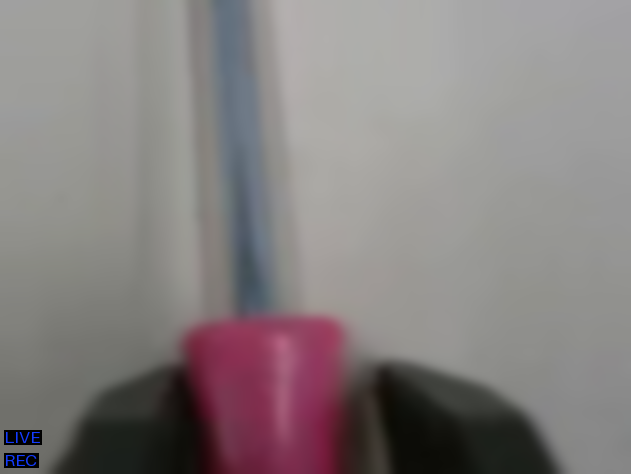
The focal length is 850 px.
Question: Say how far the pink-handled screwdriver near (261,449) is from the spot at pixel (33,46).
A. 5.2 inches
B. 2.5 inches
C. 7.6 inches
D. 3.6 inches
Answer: B. 2.5 inches

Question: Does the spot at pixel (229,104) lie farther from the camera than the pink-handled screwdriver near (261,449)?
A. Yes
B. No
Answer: A. Yes

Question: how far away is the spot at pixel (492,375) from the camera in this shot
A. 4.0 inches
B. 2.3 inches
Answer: A. 4.0 inches

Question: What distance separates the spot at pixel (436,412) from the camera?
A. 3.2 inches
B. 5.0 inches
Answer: A. 3.2 inches

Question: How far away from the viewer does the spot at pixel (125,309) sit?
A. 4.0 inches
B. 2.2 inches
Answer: A. 4.0 inches

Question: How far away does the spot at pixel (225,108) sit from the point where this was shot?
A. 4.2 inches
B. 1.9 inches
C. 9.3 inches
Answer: A. 4.2 inches

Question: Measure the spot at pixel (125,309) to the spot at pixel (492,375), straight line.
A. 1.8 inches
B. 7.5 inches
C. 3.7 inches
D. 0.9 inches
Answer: A. 1.8 inches

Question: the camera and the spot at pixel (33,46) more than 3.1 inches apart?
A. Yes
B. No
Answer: A. Yes

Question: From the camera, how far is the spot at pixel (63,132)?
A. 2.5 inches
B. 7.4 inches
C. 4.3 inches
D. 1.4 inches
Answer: C. 4.3 inches

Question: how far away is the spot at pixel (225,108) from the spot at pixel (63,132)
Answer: 0.8 inches

